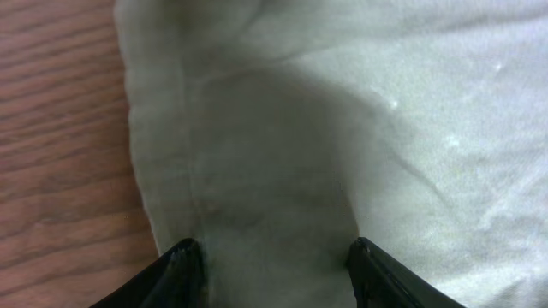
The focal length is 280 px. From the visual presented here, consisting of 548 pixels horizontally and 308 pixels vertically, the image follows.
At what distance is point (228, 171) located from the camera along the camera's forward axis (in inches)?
4.02

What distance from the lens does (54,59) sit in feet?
0.334

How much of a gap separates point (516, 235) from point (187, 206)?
125 mm

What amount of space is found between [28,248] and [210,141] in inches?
3.02

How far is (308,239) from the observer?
0.102m

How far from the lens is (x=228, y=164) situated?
0.335 feet

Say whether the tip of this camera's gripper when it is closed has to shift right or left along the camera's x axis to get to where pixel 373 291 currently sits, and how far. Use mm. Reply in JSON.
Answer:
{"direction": "right", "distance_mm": 28}

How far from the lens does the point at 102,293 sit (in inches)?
3.97

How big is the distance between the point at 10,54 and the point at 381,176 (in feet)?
0.473

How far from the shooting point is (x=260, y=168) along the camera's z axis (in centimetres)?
10.2

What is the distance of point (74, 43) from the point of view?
0.335 feet

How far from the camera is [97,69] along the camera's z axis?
0.102 meters

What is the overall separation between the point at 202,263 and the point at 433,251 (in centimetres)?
8.6

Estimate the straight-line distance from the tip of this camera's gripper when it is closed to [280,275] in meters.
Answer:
0.013

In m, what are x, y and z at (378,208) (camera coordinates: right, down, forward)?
(0.038, 0.020, 0.103)

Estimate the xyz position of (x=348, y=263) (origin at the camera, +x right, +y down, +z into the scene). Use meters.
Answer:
(0.026, 0.040, 0.101)

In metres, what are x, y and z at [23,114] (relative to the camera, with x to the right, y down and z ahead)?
(-0.093, -0.015, 0.101)

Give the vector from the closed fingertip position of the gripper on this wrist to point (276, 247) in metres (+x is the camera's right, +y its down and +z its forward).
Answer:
(0.001, 0.000, 0.007)

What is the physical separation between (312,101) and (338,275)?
0.213 ft

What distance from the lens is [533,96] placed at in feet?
0.349

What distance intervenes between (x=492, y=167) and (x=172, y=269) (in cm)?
11.7
